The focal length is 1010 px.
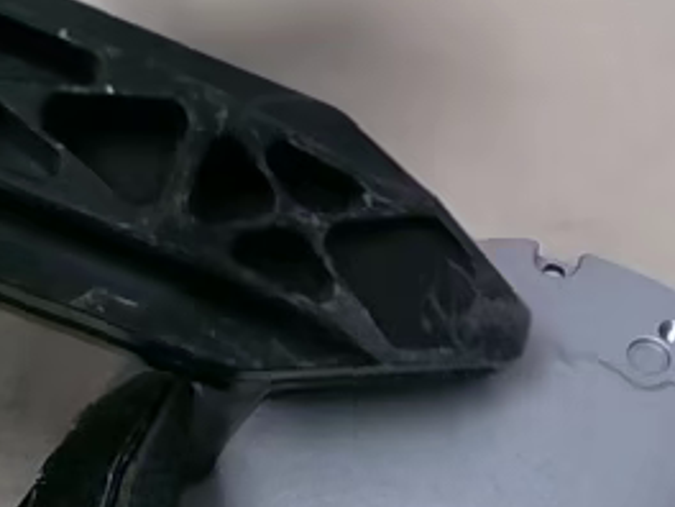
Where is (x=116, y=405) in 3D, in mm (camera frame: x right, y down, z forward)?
(-20, 14, 94)

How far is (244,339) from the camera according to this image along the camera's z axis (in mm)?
87

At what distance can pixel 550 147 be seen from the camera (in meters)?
0.16

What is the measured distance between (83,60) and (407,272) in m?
0.04

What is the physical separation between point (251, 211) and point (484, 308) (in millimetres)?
25

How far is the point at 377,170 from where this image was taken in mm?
95

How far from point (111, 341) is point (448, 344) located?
0.03 m

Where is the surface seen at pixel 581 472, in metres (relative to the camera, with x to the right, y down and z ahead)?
(0.023, 0.021, 0.096)

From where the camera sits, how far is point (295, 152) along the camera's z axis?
0.301 ft

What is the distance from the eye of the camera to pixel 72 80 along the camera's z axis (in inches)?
3.43

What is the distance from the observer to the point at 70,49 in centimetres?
8.6

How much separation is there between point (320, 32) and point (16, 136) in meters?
0.11

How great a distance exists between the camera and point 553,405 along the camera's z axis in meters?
0.10

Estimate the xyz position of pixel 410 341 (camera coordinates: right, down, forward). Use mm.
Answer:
(7, 8, 91)

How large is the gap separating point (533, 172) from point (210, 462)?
8.3 cm

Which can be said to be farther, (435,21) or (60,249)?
(435,21)

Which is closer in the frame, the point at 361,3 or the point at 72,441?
the point at 72,441

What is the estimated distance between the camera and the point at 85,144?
0.09 meters

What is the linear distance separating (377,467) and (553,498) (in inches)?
0.66

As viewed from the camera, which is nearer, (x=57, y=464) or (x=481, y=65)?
(x=57, y=464)

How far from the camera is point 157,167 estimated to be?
0.286 ft
